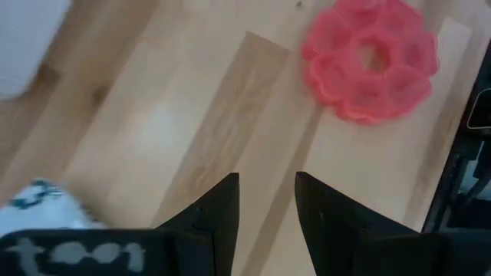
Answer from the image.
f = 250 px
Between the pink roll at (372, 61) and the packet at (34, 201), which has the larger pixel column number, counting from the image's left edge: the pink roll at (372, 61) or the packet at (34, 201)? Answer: the pink roll
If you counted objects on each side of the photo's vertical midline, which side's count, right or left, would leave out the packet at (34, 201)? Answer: right
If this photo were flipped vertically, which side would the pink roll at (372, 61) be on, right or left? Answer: right
